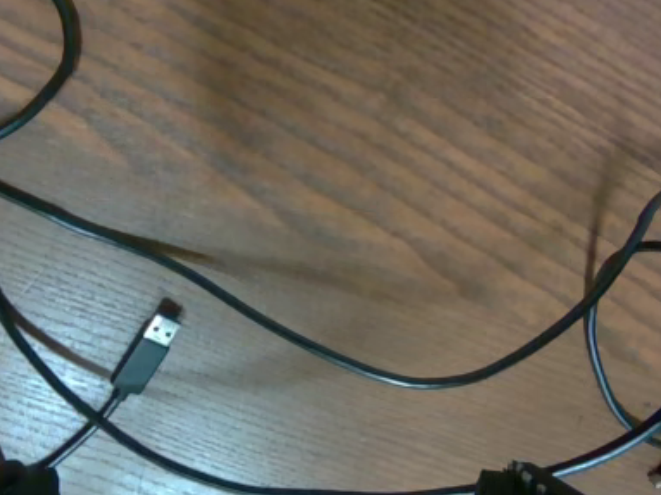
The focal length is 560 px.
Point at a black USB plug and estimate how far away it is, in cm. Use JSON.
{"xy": [149, 349], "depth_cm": 24.3}
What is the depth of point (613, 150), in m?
0.261
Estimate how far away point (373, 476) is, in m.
0.283
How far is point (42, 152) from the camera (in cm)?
23.0
